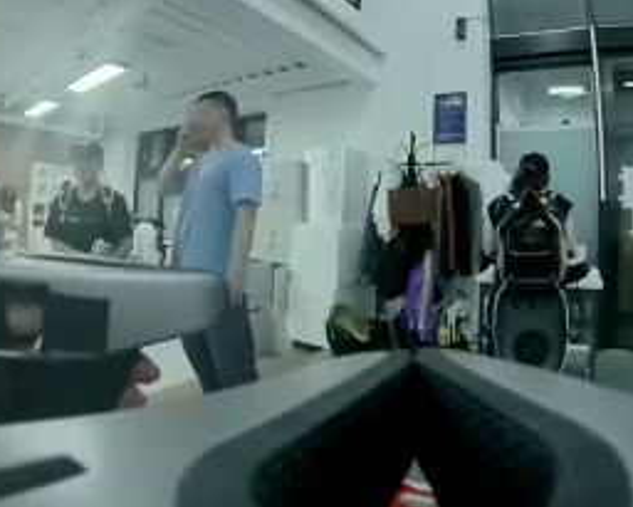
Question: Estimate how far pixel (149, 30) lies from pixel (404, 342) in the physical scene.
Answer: ~3.310 m

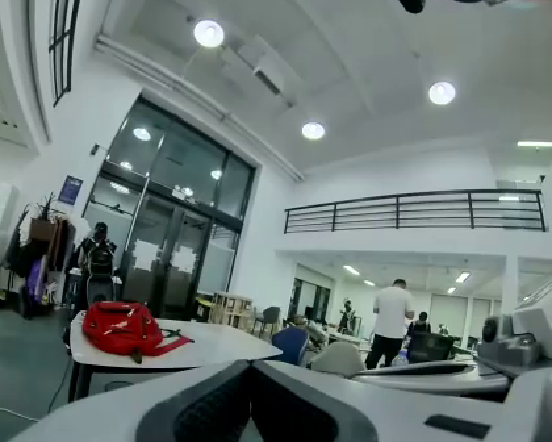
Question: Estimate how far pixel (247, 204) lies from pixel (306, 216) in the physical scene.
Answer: ~1.663 m

